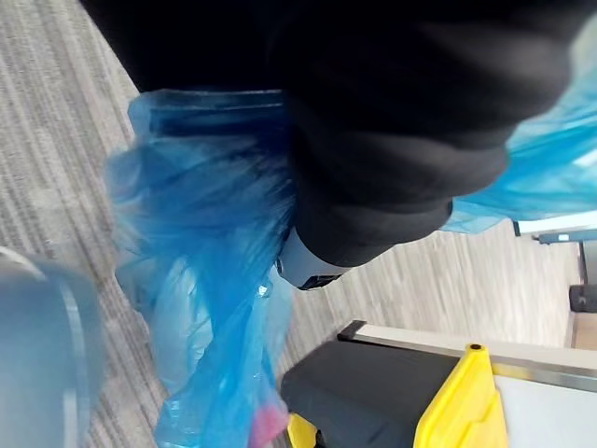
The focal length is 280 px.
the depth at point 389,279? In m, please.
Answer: It's about 1.114 metres away.
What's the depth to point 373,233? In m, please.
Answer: Its depth is about 0.094 metres.
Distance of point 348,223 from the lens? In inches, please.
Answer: 3.7 inches.
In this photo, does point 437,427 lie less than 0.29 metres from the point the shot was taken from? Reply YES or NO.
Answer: NO
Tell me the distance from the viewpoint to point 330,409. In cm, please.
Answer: Looks like 64.4 centimetres.
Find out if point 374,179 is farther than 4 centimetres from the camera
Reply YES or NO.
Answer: YES
